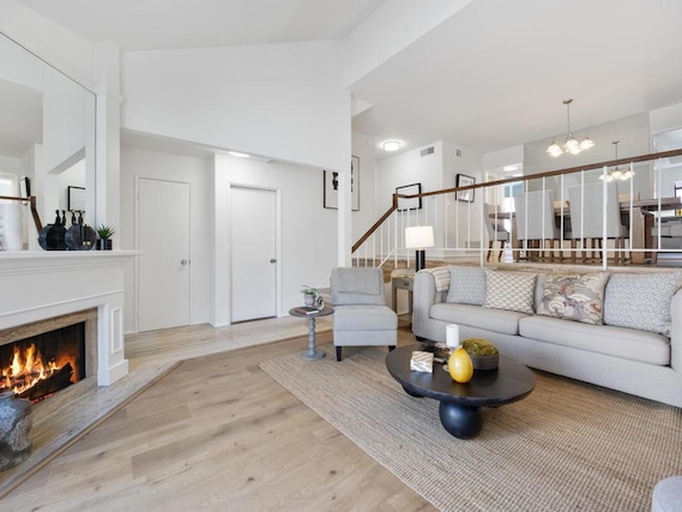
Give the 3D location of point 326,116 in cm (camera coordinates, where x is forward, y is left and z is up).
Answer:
(426, 21, 188)

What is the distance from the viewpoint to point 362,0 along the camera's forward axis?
357cm

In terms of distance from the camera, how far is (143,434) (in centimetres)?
189

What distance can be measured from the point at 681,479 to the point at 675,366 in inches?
66.3

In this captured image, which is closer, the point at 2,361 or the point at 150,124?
the point at 2,361

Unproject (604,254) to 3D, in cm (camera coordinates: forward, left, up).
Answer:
(326, -261, 1)

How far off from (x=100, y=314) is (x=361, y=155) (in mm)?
4927

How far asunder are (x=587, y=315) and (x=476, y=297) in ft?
3.31

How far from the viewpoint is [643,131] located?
5254 mm

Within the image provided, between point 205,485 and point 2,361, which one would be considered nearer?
point 205,485

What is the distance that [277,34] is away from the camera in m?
3.60

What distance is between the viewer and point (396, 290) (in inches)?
182

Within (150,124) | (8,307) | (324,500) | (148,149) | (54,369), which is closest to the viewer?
(324,500)

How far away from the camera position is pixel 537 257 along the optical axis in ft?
17.5

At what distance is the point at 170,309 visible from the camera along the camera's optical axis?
4.28 metres

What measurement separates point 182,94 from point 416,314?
341cm

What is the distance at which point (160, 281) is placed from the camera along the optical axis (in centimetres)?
418

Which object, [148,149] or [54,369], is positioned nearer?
[54,369]

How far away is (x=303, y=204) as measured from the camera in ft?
17.4

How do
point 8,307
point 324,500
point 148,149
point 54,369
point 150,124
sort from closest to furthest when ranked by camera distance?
point 324,500, point 8,307, point 54,369, point 150,124, point 148,149

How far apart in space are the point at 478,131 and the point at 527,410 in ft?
16.2

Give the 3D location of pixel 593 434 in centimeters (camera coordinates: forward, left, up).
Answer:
(196, -150, -107)

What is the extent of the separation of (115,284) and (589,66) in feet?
18.2
